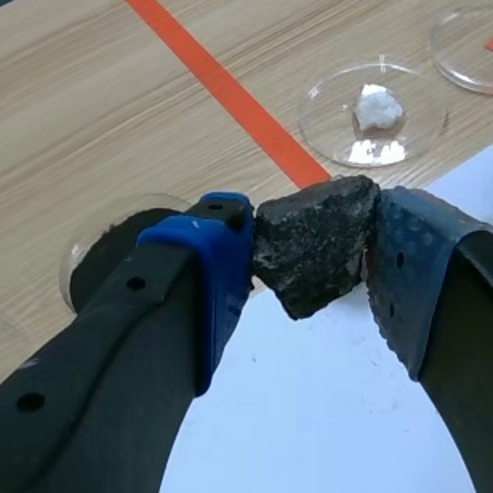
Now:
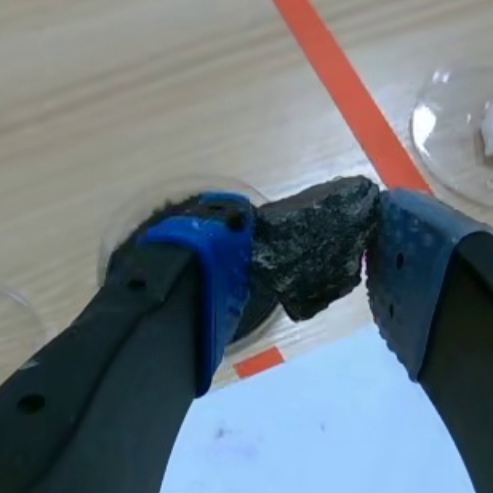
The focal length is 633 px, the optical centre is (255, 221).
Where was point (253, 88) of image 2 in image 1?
[171, 126]
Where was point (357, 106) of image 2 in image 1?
[255, 119]
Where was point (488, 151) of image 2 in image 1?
[362, 126]
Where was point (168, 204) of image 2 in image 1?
[112, 226]
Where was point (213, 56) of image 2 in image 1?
[137, 110]
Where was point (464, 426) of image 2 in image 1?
on the gripper
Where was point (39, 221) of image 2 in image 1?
[14, 260]
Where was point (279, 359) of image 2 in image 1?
hidden
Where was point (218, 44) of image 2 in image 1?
[140, 100]
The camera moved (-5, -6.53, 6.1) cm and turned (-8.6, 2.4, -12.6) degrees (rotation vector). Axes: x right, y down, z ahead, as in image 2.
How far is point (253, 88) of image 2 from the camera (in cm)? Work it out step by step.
Same point in image 1: (171, 126)
Lens distortion: small
Corrected for the turn = (171, 126) rotated by (8.6, -2.4, 12.6) degrees = (175, 6)
Parallax in y = 6 - 88 = -82 px
Pixels from centre = 6 - 221 = -215 px
Depth = (focal length * move down - pixels from centre * move ahead) / parallax = (633 * (-6.53) - (-215) * 6.1) / (-82) = (-4133.49 - (-1311.5)) / (-82) = -2821.99 / (-82) = 34.4 cm
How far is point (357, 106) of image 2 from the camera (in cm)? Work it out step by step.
Same point in image 1: (255, 119)
Lens distortion: small
Corrected for the turn = (255, 119) rotated by (8.6, -2.4, 12.6) degrees = (262, 19)
Parallax in x = 262 - 357 = -95 px
Pixels from centre = 262 - 255 = 7 px
Depth = (focal length * move right - pixels from centre * move ahead) / parallax = (633 * (-5) - 7 * 6.1) / (-95) = (-3165 - 42.7) / (-95) = -3207.7 / (-95) = 33.8 cm
